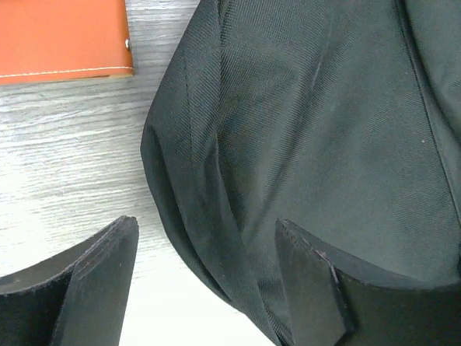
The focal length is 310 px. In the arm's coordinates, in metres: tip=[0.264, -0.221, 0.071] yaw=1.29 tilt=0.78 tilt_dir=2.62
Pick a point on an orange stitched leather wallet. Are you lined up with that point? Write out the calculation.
Orange stitched leather wallet: pixel (50, 39)
Going straight down, the gripper lands at: (197, 216)
Offset right in the image ≈ -0.075 m
Offset up in the image ≈ 0.094 m
Image right, in the arm's axes = (cos(yaw), sin(yaw)) = (cos(1.29), sin(1.29)) = (0.277, 0.961)
Image up, in the arm's axes = (-sin(yaw), cos(yaw)) = (-0.961, 0.277)
Move = offset right × image right + offset up × image up = -0.075 × (0.277, 0.961) + 0.094 × (-0.961, 0.277) = (-0.111, -0.046) m
Target = tip + move = (0.264, -0.221) + (-0.111, -0.046) = (0.153, -0.267) m
Length of the move = √((-0.111)² + (-0.046)²) = 0.120 m
Lined up (within 0.02 m)? 0.120 ≥ 0.02, so no
